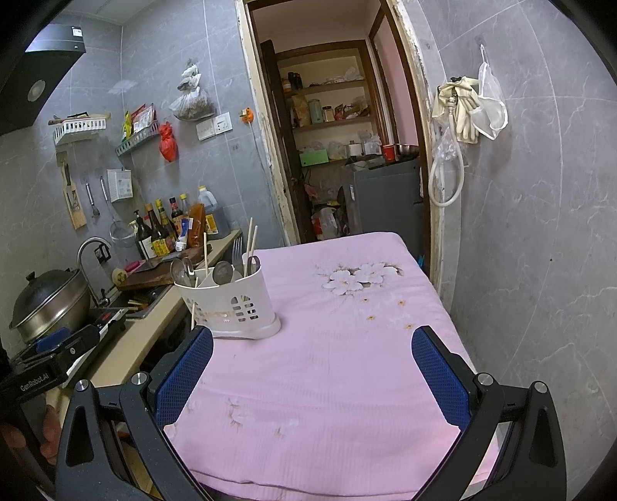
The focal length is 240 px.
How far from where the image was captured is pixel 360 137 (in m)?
2.05

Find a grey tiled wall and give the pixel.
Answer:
(540,231)

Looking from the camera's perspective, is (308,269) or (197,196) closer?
(308,269)

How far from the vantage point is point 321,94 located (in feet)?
6.15

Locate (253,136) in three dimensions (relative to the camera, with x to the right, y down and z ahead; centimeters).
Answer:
(-23.8, -52.7, 89.4)

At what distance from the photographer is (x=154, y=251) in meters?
0.93

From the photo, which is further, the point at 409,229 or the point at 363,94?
the point at 363,94

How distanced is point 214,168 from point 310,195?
3.902ft

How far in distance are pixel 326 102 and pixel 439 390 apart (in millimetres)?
2410

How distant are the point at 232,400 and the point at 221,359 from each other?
0.364ft

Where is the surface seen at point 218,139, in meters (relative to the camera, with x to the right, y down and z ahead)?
(-0.405, -0.534, 0.894)

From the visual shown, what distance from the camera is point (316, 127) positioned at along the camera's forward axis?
6.568ft

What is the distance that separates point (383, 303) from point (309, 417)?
9.95 inches

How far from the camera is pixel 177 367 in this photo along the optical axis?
0.238 feet

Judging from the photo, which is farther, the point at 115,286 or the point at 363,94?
the point at 363,94

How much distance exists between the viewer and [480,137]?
623mm

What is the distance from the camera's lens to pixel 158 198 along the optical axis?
102.2cm

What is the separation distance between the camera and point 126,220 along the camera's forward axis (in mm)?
896
